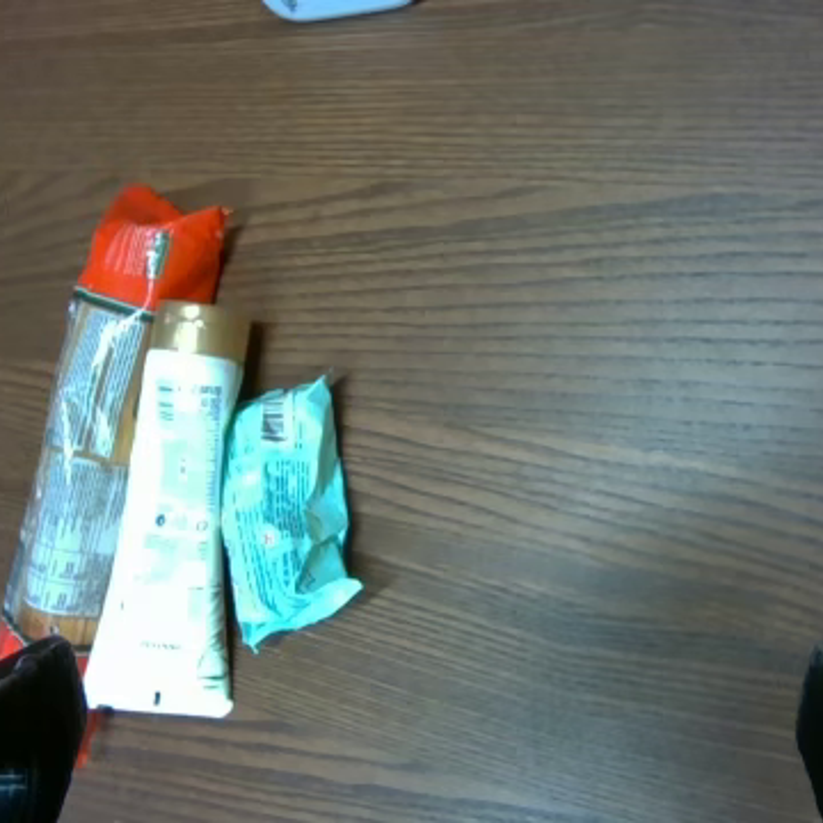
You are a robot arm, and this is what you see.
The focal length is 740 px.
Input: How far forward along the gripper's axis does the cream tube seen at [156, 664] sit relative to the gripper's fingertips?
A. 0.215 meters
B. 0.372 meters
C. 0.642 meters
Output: A.
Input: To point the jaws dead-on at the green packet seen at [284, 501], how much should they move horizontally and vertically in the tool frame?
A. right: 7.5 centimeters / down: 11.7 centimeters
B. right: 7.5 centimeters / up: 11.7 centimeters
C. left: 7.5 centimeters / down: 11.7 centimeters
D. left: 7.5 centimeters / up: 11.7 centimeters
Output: C.
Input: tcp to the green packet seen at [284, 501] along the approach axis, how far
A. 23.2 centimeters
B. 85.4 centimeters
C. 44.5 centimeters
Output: A.
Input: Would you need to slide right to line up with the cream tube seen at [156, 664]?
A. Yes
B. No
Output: B.
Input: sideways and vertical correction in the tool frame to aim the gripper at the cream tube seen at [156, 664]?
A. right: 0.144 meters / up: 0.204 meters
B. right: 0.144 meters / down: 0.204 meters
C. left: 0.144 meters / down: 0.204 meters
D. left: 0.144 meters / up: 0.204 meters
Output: C.
